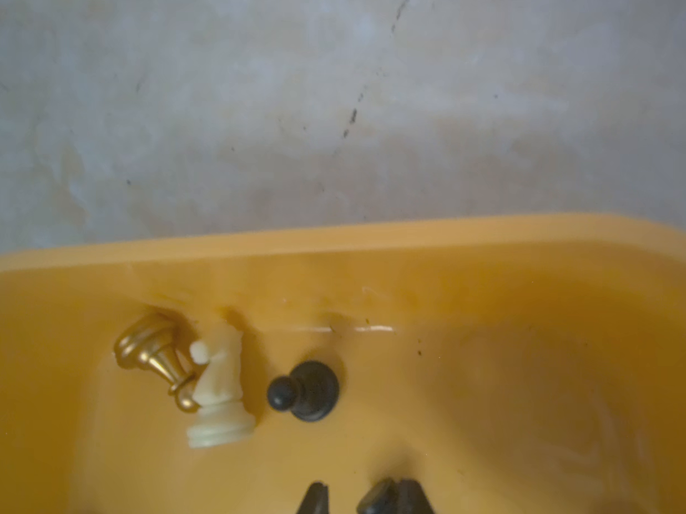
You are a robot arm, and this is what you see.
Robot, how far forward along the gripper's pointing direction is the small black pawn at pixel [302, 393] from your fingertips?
33 mm or so.
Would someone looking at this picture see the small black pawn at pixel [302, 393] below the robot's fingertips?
No.
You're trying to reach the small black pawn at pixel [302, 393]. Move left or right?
Pretty sure it's left.
